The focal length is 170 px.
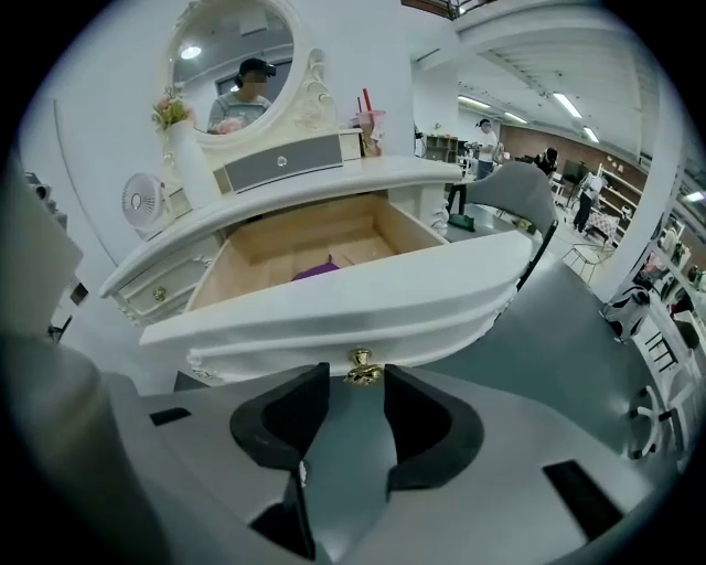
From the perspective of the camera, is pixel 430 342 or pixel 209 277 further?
pixel 209 277

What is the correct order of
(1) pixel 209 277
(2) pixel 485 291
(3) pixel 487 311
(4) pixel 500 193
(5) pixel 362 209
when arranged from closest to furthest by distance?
(2) pixel 485 291 < (3) pixel 487 311 < (1) pixel 209 277 < (5) pixel 362 209 < (4) pixel 500 193

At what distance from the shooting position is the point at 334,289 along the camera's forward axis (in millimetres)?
104

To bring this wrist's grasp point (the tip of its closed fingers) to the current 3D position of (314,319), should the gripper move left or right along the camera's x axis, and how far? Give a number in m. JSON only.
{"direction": "left", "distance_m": 0.020}

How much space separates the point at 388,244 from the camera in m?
0.322

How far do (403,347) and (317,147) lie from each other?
369 millimetres

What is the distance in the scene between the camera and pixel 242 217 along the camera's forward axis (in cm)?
23.5

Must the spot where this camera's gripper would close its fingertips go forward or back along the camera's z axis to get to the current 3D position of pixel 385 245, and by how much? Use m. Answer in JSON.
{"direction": "forward", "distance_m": 0.216}

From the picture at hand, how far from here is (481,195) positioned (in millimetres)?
705

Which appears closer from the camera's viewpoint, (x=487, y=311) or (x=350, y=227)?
(x=487, y=311)

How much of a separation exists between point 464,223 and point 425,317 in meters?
0.846

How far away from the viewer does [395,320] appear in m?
0.107

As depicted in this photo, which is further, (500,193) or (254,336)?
(500,193)

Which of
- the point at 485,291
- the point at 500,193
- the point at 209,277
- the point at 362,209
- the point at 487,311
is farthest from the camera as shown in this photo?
the point at 500,193

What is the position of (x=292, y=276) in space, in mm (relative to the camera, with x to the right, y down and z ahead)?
(-112, -13, 287)

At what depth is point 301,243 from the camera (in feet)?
1.184

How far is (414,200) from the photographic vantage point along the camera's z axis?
31.0cm

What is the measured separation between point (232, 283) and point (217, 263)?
1.77 inches

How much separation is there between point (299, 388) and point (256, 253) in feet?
1.162

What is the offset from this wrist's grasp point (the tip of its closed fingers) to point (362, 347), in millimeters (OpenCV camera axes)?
(12, -8, 7)

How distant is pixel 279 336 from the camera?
110 mm

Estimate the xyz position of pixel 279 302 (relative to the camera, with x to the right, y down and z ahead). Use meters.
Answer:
(-0.047, 0.012, 0.097)

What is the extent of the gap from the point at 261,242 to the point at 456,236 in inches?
28.69

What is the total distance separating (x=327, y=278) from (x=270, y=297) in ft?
0.127

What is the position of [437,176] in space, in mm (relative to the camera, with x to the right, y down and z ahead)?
(150, -197, 256)

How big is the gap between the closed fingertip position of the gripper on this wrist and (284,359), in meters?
0.048

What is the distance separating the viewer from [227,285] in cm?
23.3
